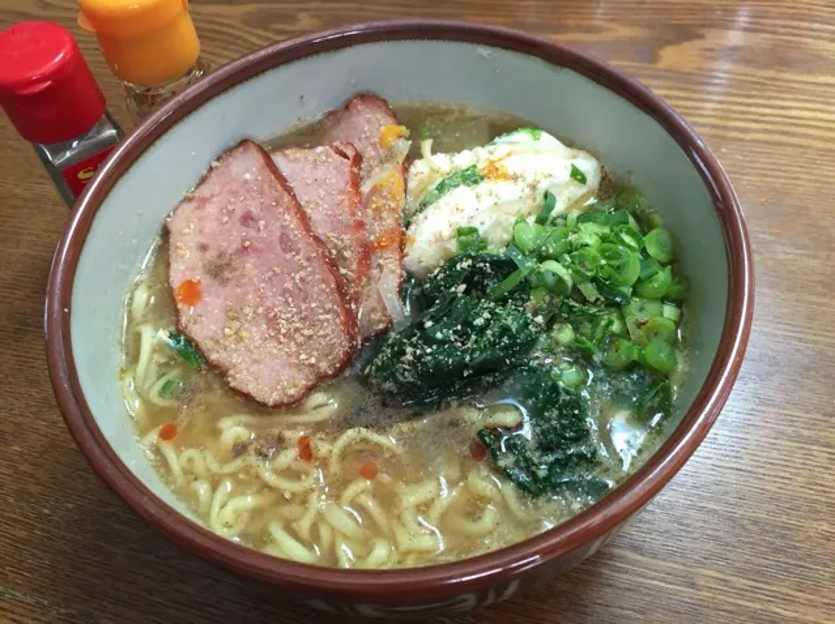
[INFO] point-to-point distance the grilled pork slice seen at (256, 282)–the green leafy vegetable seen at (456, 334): 6.4cm.
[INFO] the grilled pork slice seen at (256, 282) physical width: 4.7cm.
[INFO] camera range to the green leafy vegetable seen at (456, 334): 32.8cm.
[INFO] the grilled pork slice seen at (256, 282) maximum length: 7.4cm.
